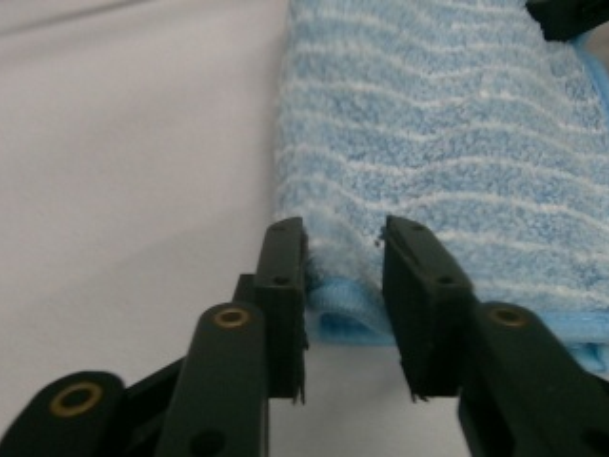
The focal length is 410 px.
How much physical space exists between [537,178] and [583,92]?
0.067 metres

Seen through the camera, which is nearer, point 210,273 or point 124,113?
point 210,273

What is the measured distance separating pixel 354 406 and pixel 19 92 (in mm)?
161

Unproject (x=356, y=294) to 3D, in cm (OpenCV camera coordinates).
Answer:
(1.3, 1.6, 10.3)

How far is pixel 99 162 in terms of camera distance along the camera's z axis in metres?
0.144

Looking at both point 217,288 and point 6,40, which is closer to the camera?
point 217,288

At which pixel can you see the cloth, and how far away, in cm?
(469,162), 15.5 cm

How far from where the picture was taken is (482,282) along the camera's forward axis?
0.126 metres

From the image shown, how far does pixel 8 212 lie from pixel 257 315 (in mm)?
108

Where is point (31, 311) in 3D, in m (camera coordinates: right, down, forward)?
(-0.080, 0.024, 0.120)

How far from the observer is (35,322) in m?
0.119

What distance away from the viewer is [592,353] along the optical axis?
136mm

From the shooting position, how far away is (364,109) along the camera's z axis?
158 millimetres

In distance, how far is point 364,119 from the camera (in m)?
0.156

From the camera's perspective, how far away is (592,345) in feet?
0.449

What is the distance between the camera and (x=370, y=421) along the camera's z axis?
123 mm

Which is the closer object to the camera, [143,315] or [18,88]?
[143,315]
